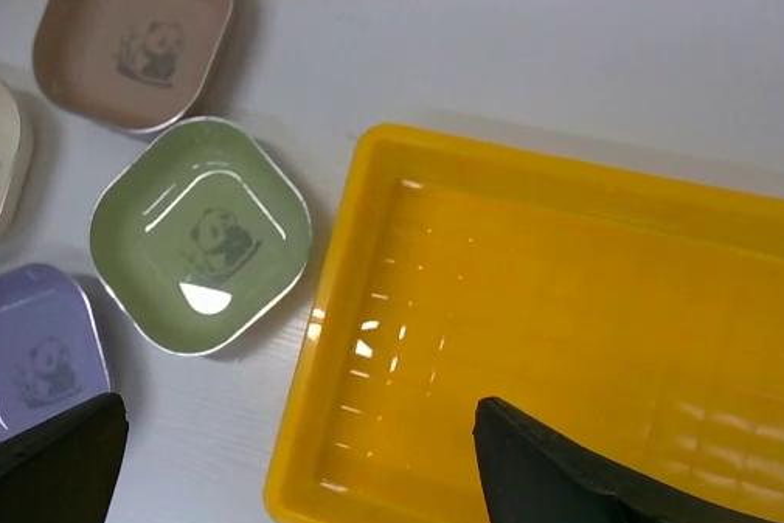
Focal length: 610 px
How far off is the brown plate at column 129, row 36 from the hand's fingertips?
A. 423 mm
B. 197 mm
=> A.
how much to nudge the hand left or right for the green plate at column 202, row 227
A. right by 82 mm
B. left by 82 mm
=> B.
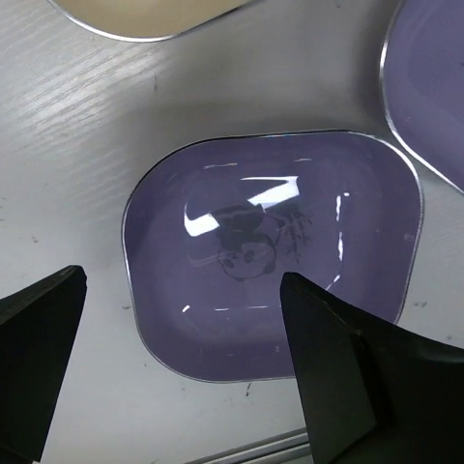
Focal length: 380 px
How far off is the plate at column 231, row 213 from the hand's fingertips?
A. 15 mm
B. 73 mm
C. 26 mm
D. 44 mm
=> B.
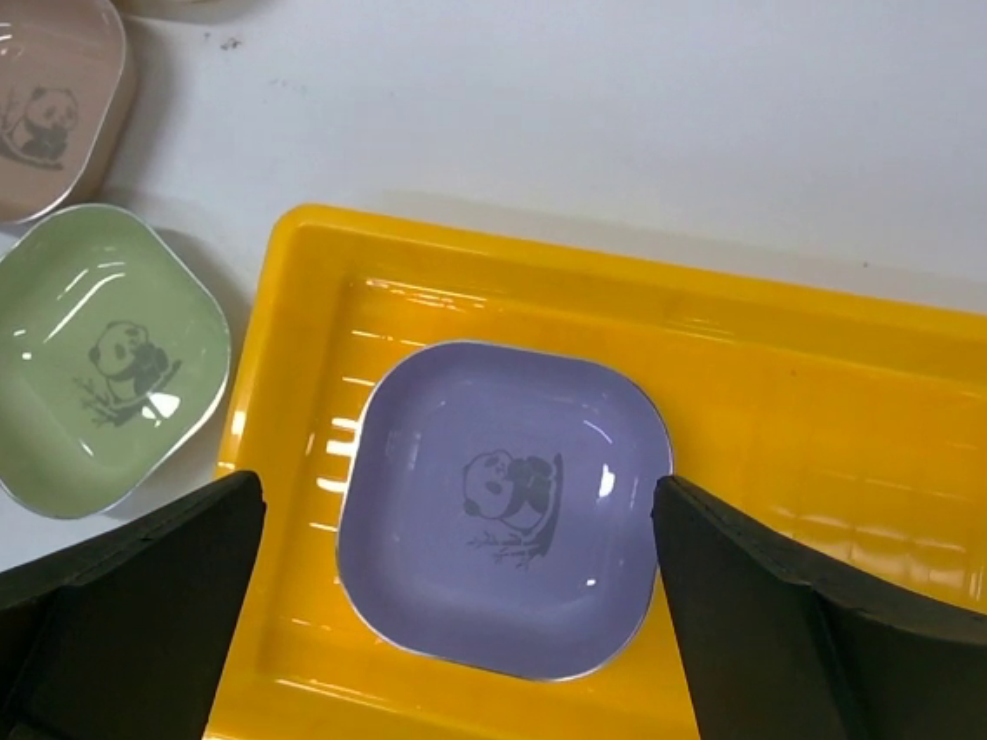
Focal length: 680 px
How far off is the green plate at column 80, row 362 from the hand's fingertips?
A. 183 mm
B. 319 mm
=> B.
